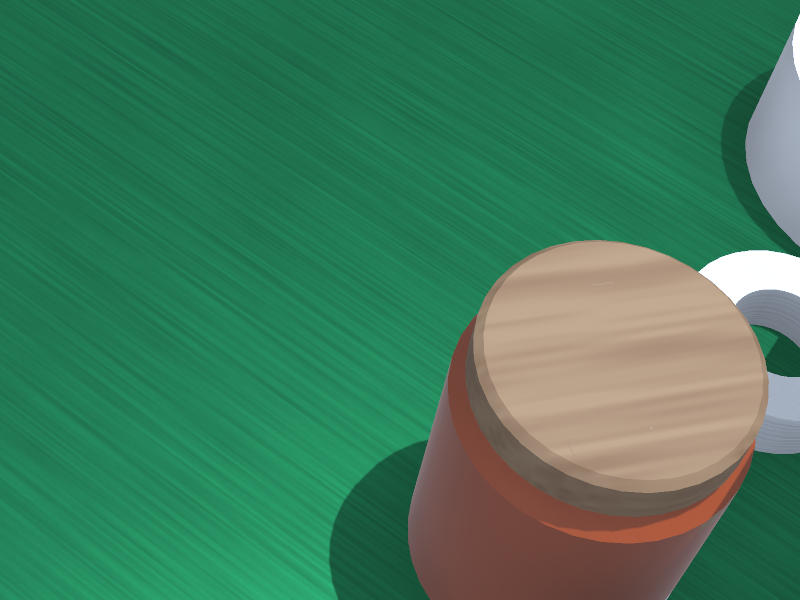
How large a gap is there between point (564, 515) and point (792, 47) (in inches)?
8.49

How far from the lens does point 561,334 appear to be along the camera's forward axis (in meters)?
0.330

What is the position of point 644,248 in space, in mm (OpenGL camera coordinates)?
(58, 12, -348)

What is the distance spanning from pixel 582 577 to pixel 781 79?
21.2 centimetres

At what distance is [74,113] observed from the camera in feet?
1.572

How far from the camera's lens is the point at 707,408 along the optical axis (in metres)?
0.324

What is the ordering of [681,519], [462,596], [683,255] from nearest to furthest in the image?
[681,519] < [462,596] < [683,255]

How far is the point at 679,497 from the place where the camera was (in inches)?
12.47

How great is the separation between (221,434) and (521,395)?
0.125 m

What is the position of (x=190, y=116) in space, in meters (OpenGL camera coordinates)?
(-0.069, 0.061, -0.485)

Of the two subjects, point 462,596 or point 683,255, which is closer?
point 462,596

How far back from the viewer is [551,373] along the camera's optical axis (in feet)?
1.062

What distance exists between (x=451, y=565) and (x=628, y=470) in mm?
72

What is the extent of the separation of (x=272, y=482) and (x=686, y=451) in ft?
0.446

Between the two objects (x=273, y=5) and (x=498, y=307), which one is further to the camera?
(x=273, y=5)

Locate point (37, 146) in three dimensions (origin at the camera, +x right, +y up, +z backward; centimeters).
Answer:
(-11.6, 4.9, -46.9)

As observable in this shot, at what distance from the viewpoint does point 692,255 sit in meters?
0.477

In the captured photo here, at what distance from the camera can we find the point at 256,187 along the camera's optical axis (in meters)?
0.471

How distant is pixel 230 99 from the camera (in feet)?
1.612

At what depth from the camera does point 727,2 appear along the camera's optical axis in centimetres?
55.3

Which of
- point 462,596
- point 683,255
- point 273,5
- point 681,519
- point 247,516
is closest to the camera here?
point 681,519

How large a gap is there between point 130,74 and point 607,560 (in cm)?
25.1

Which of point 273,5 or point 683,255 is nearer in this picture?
point 683,255
